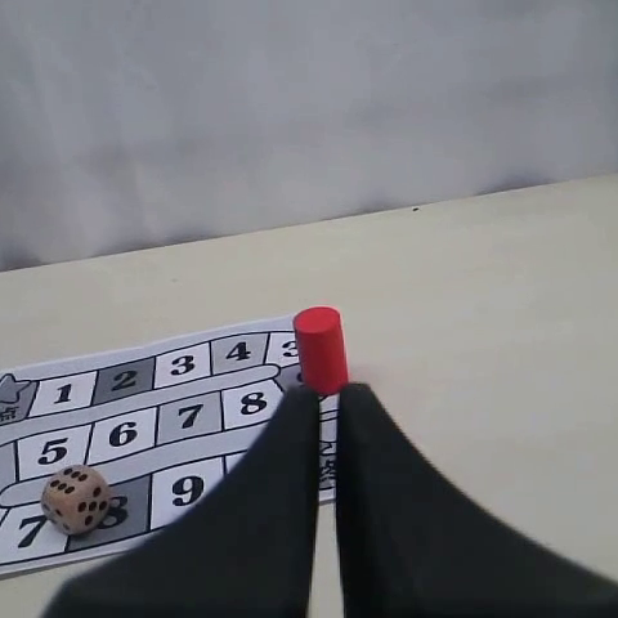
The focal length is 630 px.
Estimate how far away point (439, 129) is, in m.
0.694
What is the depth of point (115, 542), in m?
0.361
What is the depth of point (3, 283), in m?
0.705
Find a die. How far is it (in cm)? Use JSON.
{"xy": [75, 497], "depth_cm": 36.2}
